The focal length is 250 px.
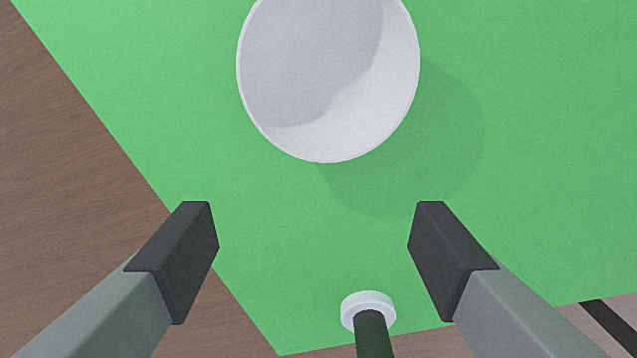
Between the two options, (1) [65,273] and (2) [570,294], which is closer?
(2) [570,294]

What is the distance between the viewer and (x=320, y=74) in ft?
0.796

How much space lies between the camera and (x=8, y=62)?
106.4 cm

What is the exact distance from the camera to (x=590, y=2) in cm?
21.7

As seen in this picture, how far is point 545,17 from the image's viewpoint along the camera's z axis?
22.2cm

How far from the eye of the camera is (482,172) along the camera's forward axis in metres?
0.296

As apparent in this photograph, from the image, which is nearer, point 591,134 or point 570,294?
point 591,134

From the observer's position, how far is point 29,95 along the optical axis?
3.707 feet

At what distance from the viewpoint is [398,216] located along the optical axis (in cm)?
32.7

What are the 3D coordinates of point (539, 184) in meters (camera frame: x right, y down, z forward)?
(0.273, 0.007, 0.303)

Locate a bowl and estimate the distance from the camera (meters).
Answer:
(327, 74), 0.243 meters

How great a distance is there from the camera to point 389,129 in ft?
0.752

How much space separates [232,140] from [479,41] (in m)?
0.269

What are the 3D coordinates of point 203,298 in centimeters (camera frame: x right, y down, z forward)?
(-83.6, 87.2, 178.7)

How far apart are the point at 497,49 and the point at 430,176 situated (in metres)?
0.141

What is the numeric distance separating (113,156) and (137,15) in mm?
1371

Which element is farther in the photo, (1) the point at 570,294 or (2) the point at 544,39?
(1) the point at 570,294

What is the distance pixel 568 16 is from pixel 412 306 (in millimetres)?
416
